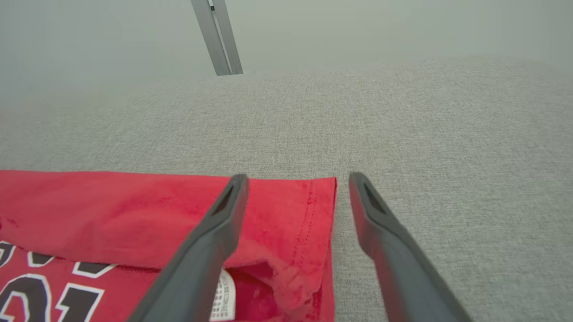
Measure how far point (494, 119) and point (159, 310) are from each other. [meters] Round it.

0.29 meters.

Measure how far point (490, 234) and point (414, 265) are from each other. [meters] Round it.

0.12 meters.

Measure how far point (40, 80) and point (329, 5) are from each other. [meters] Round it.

0.88 meters.

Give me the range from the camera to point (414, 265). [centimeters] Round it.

7 centimeters.

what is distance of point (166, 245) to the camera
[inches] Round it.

6 inches.

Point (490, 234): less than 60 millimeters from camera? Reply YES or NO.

NO.

